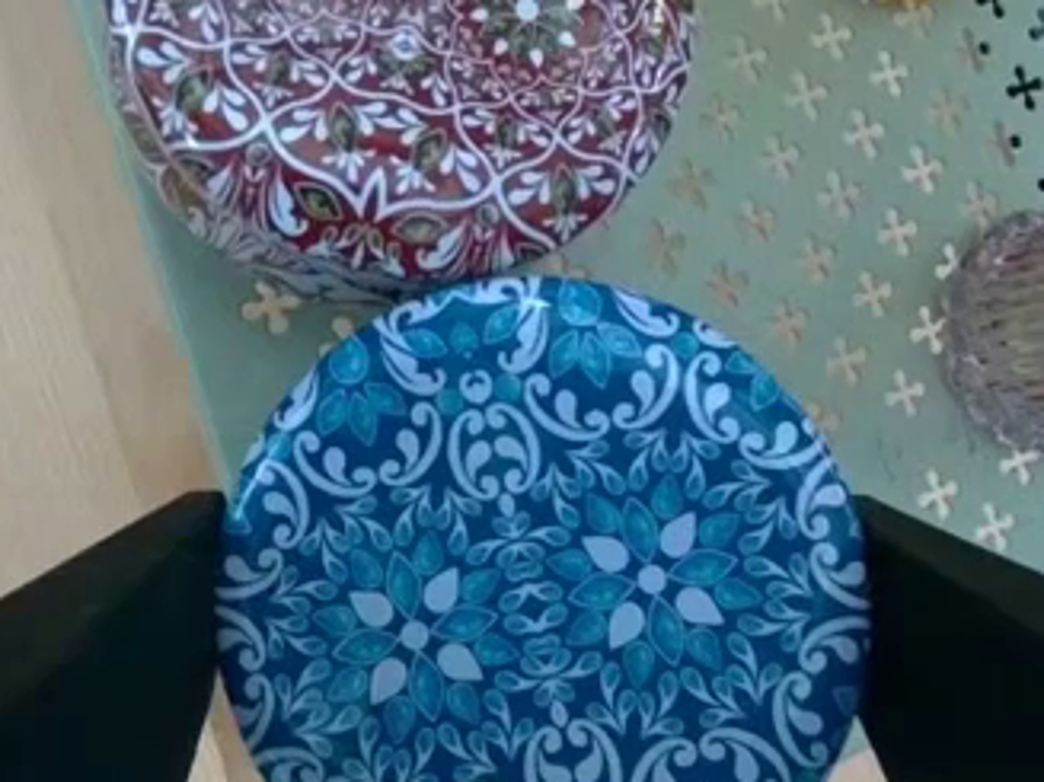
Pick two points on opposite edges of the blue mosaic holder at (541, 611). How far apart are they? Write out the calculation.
True size: about 5.9 cm
Edges: (218, 609), (870, 609)
Size in the image = 870 - 218 = 652 px
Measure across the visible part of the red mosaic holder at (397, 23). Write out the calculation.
True size: about 5.6 cm
Edges: (106, 47), (688, 47)
Size in the image = 688 - 106 = 582 px
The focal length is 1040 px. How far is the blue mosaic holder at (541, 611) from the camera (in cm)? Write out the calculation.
Distance = focal length * true size / size in the image = 1040 * 5.9 / 652 = 9.4 cm
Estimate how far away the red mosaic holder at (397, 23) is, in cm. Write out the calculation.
Distance = focal length * true size / size in the image = 1040 * 5.6 / 582 = 10.0 cm
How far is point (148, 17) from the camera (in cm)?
9.4
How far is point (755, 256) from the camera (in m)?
0.14
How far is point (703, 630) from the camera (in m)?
0.09
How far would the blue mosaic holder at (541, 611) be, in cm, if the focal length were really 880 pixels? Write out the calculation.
Distance = focal length * true size / size in the image = 880 * 5.9 / 652 = 8.0 cm
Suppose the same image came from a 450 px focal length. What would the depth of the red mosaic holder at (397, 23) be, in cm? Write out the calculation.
Distance = focal length * true size / size in the image = 450 * 5.6 / 582 = 4.3 cm
